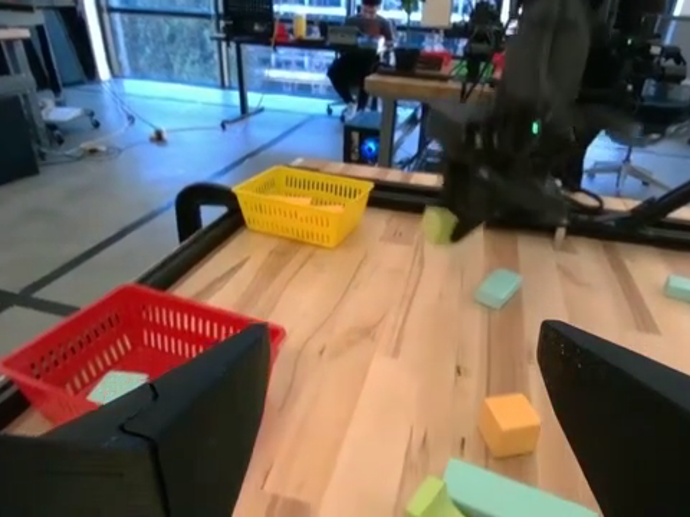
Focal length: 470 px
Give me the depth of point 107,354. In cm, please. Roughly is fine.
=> Point 107,354 sits about 37 centimeters away.
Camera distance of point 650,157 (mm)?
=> Estimated at 3622 millimeters.
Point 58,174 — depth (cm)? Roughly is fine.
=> Point 58,174 sits about 306 centimeters away.
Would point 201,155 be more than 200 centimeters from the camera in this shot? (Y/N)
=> Y
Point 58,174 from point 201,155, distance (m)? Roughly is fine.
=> Best guess: 0.92 meters.
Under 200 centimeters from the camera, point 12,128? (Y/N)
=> N
